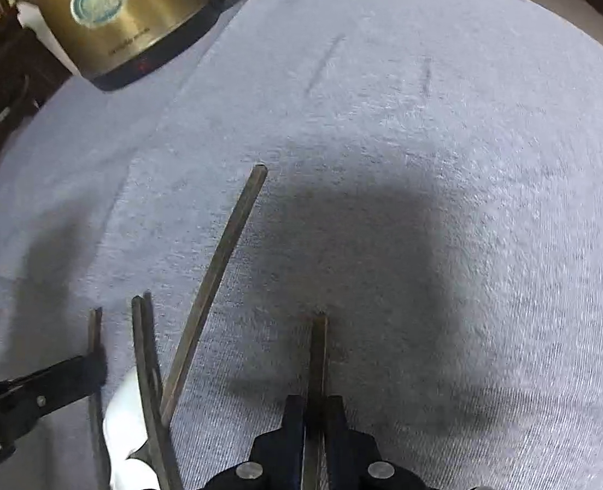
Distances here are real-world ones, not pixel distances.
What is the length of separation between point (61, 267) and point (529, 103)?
0.31m

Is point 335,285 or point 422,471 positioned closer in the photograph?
point 422,471

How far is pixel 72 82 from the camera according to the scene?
1.128 ft

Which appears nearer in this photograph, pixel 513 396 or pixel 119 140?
pixel 513 396

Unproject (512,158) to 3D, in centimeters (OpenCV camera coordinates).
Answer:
(10.2, -4.8, 13.9)

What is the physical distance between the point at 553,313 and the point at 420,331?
5.9 cm

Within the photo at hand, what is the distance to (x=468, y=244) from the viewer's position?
0.417ft

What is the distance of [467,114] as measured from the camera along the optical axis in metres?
0.16

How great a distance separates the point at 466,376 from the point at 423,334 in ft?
0.07

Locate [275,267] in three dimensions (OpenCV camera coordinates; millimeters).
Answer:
(-11, 10, 143)

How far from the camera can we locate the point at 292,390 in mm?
120

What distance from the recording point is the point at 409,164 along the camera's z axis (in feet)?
0.49

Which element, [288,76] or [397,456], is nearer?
[397,456]

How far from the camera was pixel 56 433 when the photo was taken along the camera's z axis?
0.455 ft

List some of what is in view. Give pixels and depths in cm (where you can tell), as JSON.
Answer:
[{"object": "spoon", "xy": [121, 408], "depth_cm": 13.1}, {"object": "brass electric kettle", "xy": [124, 4]}, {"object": "long curved chopstick", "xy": [217, 272], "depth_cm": 15.0}]

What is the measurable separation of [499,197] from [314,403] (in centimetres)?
11.9

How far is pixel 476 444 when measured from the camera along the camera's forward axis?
9.4 centimetres

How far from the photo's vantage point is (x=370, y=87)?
0.18 meters
